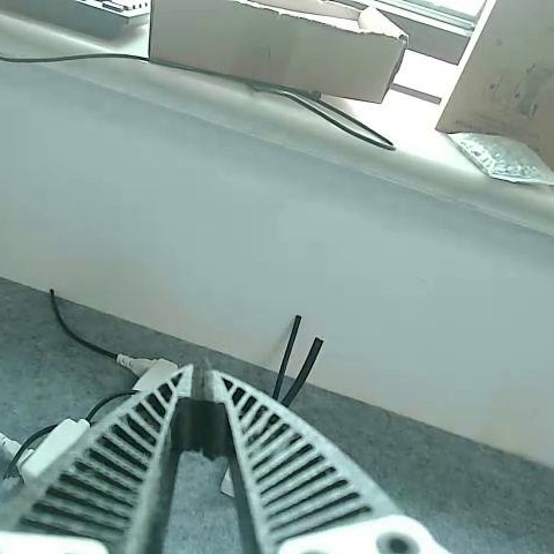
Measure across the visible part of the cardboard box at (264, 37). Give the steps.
Real size ≈ 18.3 cm
Endpoints: (151, 20), (401, 59)
Apparent size = sqrt((401 - 151)^2 + (59 - 20)^2) = 253 px
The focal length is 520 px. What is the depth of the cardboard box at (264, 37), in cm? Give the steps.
Depth = focal length * real size / apparent size = 520 * 18.3 / 253 = 37.6 cm
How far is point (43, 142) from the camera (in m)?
0.458
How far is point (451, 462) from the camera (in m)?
0.502
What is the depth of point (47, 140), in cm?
45.7
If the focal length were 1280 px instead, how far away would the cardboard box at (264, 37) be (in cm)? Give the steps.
Depth = focal length * real size / apparent size = 1280 * 18.3 / 253 = 92.6 cm
